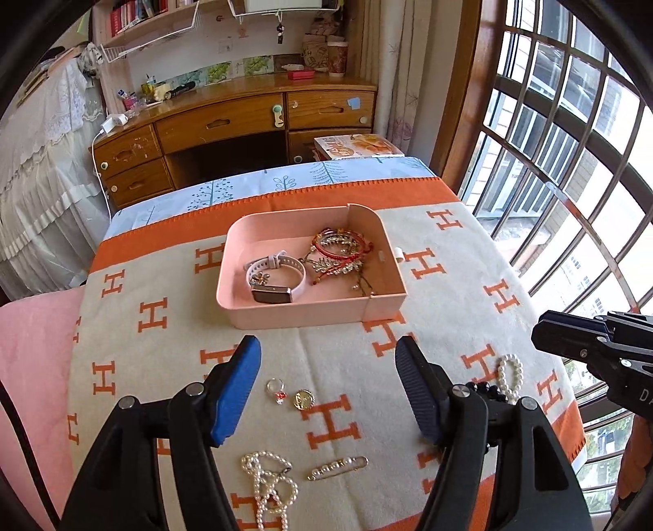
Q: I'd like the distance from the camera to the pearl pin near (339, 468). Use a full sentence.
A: The pearl pin near (339, 468) lies at roughly 17.1 cm from the camera.
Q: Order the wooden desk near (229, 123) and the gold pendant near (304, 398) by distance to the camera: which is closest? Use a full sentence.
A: Comparing the wooden desk near (229, 123) and the gold pendant near (304, 398), the smaller distance from the camera belongs to the gold pendant.
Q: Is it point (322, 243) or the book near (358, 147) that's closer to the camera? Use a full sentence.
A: In this photo, of point (322, 243) and the book near (358, 147), the one closer to the camera is point (322, 243).
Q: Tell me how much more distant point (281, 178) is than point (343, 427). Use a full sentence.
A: The additional distance from the camera to point (281, 178), beyond point (343, 427), is 22.3 cm.
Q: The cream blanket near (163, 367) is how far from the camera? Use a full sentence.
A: In camera coordinates, the cream blanket near (163, 367) has a depth of 21.8 cm.
